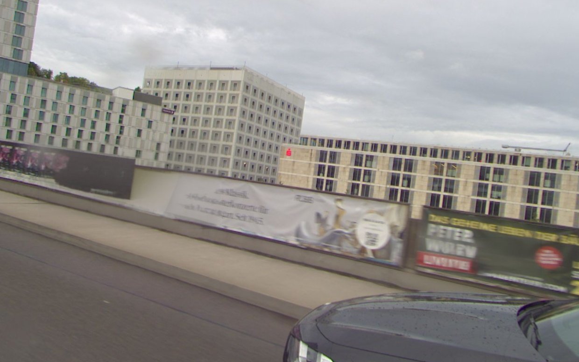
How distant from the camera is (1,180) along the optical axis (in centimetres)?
1154

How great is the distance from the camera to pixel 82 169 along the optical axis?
9.98 metres

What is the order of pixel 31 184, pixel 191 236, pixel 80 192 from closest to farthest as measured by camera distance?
pixel 191 236 → pixel 80 192 → pixel 31 184

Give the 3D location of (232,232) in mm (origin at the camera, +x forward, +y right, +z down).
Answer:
(8081, -1066, 867)

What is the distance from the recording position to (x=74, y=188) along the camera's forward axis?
1012 cm

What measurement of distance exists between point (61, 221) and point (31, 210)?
1248 mm

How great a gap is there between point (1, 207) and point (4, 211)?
656mm

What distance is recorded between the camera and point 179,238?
8105 millimetres

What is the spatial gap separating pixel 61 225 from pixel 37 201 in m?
3.21

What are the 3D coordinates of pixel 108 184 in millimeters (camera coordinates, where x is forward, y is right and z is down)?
(9592, -3875, 70)

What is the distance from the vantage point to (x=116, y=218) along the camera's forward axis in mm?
9403

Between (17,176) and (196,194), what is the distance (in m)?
5.63

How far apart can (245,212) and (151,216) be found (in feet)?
7.36

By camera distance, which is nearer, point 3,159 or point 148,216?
point 148,216

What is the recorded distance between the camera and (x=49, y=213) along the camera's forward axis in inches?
353

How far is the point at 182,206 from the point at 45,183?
413cm

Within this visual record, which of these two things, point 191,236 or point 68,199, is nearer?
point 191,236

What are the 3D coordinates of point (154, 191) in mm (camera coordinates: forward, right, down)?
(8980, -2715, 201)

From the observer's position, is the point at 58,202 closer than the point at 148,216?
No

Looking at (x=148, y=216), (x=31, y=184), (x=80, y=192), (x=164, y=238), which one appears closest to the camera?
(x=164, y=238)

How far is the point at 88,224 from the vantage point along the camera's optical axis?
27.3 feet

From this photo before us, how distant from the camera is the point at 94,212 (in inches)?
388

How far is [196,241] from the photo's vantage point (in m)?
8.11
